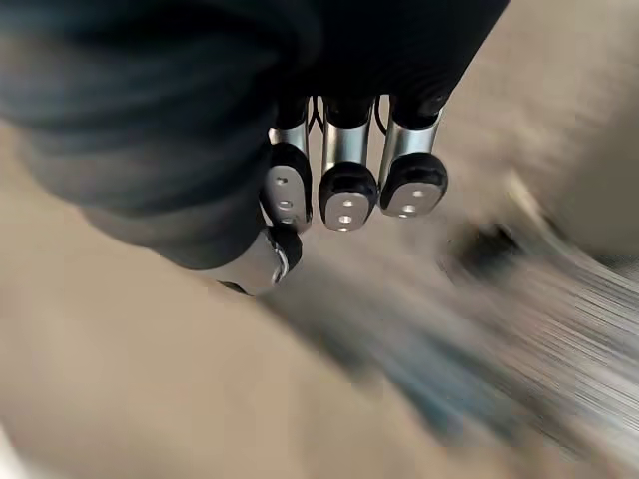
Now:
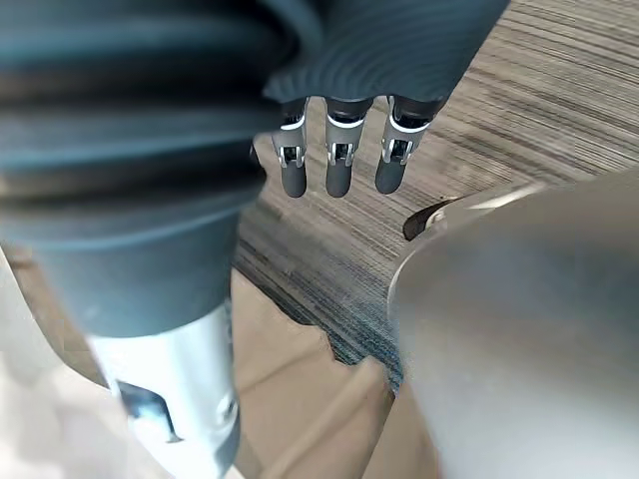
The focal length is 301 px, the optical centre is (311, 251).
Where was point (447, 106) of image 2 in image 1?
[459, 129]
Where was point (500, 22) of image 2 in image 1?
[500, 58]
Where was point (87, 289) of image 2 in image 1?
moved
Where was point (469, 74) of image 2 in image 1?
[477, 101]
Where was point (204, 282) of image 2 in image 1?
moved
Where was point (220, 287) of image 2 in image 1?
on the gripper
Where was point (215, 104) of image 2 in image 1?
on the gripper
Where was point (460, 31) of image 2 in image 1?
on the gripper
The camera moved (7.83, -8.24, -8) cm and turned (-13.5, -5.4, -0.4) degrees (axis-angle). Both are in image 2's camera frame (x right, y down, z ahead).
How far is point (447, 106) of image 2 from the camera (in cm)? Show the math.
Match in image 1: (459, 129)
Lens distortion: small
Without the rotation = (459, 129) rotated by (13.5, 5.4, 0.4) degrees = (523, 26)
Parallax in y = 26 − 106 = -80 px
Pixels from centre = 26 − 251 = -225 px
Depth = (focal length × move down − pixels from centre × move ahead) ÷ parallax = (301 × (-8.24) − (-225) × (-8)) ÷ (-80) = (-2480.24 − 1800) ÷ (-80) = -4280.24 ÷ (-80) = 53.5 cm
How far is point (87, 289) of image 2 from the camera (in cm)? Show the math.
Match in image 1: it moved, so can't triangulate
Estimated depth ≈ 5.6 cm
